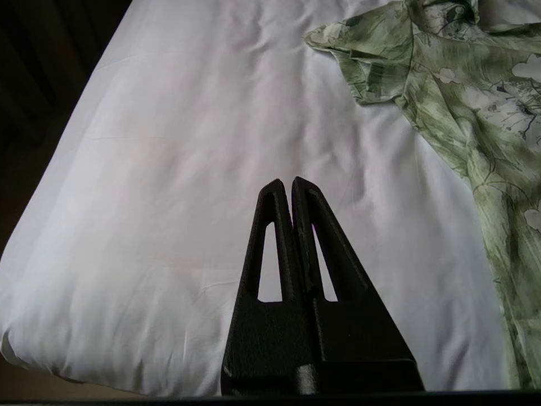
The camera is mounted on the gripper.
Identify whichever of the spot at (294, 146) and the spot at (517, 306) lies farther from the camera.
spot at (294, 146)
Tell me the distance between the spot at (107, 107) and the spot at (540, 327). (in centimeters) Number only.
45.2
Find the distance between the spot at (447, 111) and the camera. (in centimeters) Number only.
40.1
